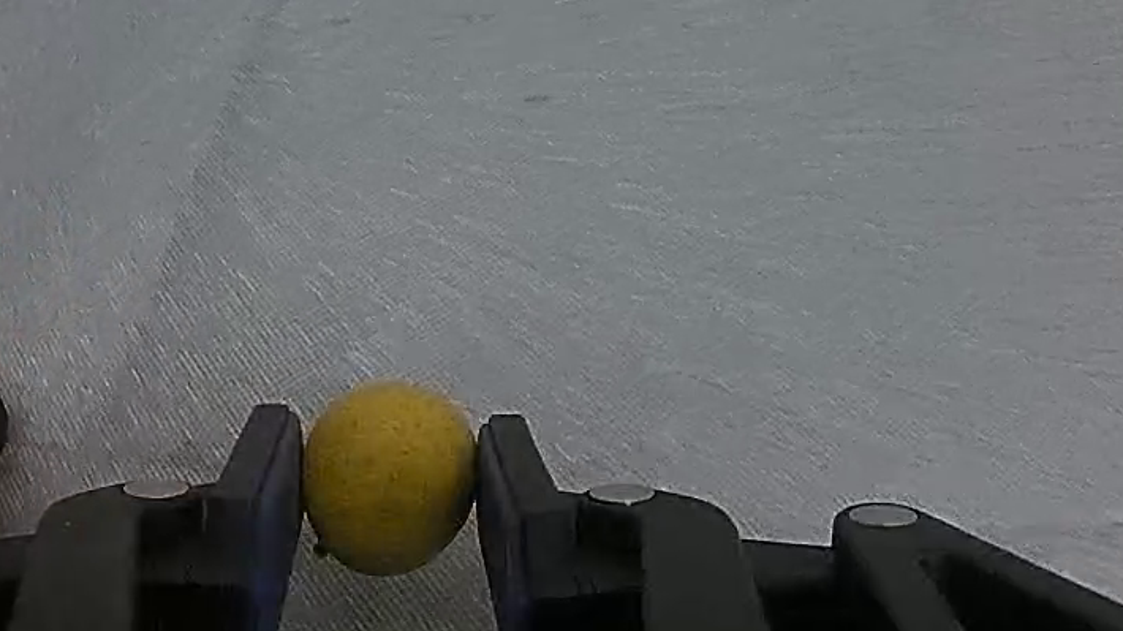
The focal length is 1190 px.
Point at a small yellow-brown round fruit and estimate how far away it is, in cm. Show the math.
Location: (389, 454)
Endpoints: (389, 381), (389, 574)
Size in pixels = 574 - 381 = 193 px
Real size ≈ 2.2 cm
Distance = focal length * real size / size in pixels = 1190 * 2.2 / 193 = 13.6 cm
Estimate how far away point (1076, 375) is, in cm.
19.6
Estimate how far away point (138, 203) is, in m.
0.27
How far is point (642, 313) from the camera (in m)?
0.23
